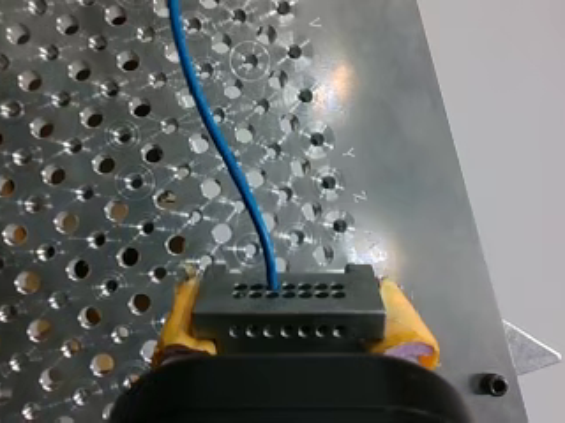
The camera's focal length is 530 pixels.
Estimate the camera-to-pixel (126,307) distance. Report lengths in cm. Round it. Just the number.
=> 22
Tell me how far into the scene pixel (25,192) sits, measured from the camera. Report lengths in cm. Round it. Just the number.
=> 22
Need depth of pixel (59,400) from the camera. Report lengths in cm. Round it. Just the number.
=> 21
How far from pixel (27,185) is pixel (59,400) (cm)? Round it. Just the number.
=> 9
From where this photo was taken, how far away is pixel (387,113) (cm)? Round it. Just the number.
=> 24
